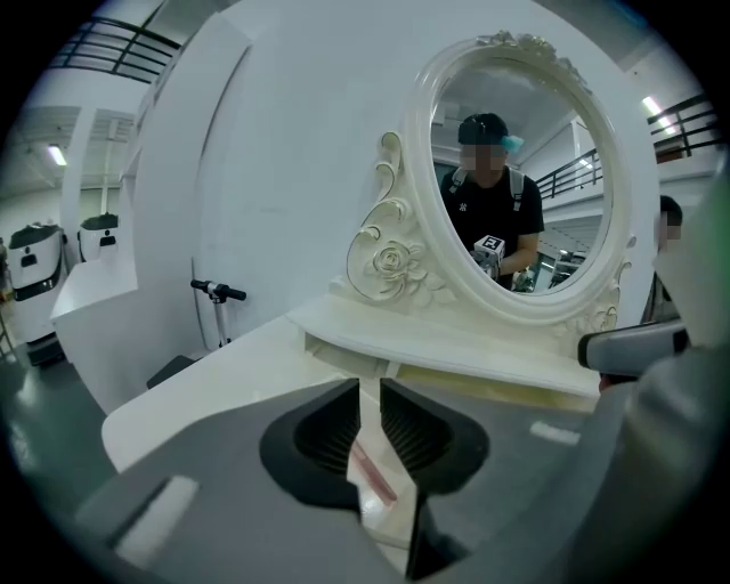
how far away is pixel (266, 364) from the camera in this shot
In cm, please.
24.7 cm
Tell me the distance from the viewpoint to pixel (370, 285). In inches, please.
12.6 in
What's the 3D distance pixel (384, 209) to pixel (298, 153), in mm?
270 mm
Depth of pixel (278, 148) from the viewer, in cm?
33.1 cm
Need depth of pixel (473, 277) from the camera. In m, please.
0.259 m
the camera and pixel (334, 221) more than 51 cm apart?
no
